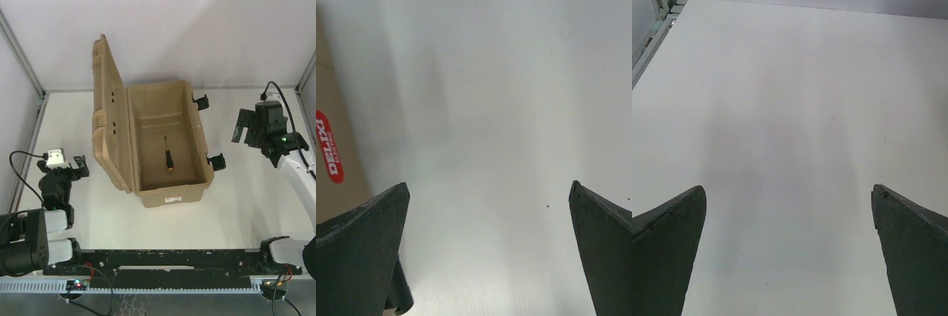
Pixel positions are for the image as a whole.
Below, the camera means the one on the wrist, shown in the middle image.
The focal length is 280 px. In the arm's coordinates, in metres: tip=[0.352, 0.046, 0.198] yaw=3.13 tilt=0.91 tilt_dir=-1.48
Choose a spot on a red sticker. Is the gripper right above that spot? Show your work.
Red sticker: pixel (327, 146)
Going straight down, the gripper lands at: (509, 174)
Gap right in the picture ≈ -0.182 m
Gap up in the picture ≈ 0.030 m
Picture right, in the arm's axes = (cos(yaw), sin(yaw)) = (cos(3.13), sin(3.13)) = (-1.000, 0.012)
Picture up, in the arm's axes = (-sin(yaw), cos(yaw)) = (-0.012, -1.000)
Move = gap right × picture right + gap up × picture up = -0.182 × (-1.000, 0.012) + 0.030 × (-0.012, -1.000) = (0.182, -0.032) m
New position = tip + move = (0.352, 0.046) + (0.182, -0.032) = (0.534, 0.014) m
Distance to move = √(0.182² + (-0.032)²) = 0.185 m
Lined up (within 0.02 m)? 0.185 ≥ 0.02, so no
